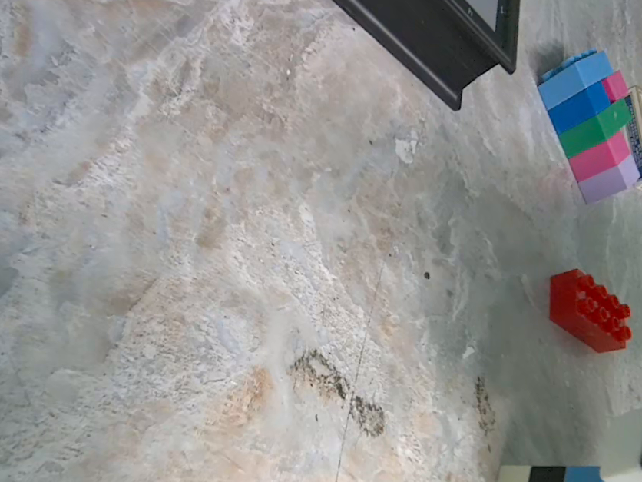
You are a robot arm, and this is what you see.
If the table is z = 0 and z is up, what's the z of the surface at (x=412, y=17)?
Its height is 19 mm.
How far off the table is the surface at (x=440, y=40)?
It's 21 mm up.
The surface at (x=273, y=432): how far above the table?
Its height is 0 mm.
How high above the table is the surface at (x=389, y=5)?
Its height is 15 mm.
